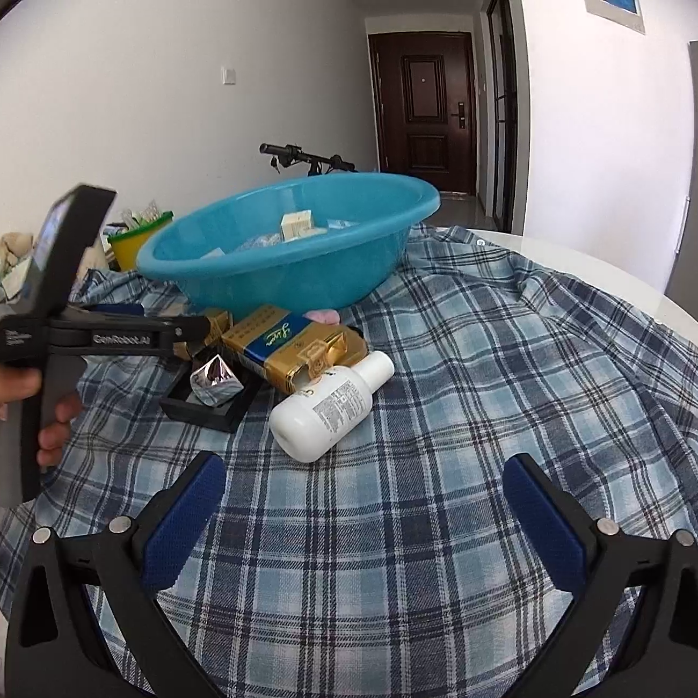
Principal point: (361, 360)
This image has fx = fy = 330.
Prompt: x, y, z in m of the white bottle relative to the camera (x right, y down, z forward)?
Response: (-0.026, 0.032, 0.178)

